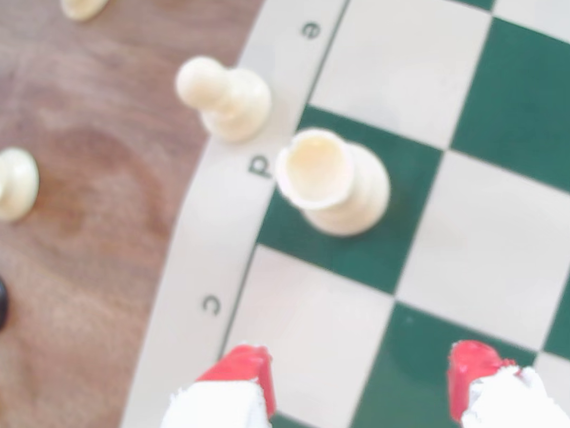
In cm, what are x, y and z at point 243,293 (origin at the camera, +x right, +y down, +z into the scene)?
(-1.1, 2.0, 16.1)

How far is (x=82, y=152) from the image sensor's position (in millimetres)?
179

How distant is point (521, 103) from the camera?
147mm

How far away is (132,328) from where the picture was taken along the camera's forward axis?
6.68 inches

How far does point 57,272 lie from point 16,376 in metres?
0.04

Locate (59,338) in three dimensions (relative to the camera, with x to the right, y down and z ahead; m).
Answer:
(-0.068, 0.036, 0.176)

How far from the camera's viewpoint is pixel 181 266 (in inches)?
6.56

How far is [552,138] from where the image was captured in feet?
0.47

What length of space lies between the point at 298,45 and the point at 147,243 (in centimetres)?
6.5

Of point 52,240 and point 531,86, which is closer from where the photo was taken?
point 531,86

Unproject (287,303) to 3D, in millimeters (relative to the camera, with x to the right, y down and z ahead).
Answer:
(0, 22, 158)

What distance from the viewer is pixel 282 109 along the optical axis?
0.16 metres

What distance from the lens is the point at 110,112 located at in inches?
6.98

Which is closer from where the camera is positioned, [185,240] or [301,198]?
[301,198]

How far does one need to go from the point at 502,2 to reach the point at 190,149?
89 mm

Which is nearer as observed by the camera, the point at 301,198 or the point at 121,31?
the point at 301,198

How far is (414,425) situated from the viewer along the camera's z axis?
0.15 meters

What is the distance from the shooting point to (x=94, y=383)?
17.2cm
